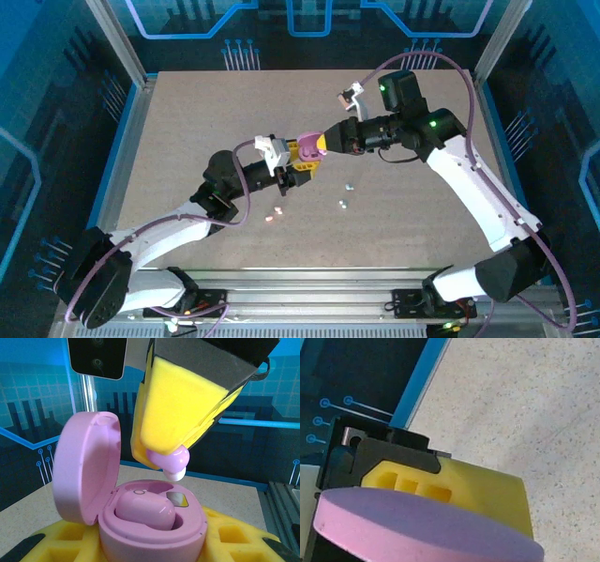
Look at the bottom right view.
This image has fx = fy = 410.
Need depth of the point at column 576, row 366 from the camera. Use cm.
about 48.0 cm
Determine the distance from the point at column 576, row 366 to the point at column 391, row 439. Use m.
about 0.358 m
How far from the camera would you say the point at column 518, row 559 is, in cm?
about 7.6 cm
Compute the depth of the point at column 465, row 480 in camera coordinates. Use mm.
about 122 mm
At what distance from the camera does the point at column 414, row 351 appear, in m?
about 0.770 m
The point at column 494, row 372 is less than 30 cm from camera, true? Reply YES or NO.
NO
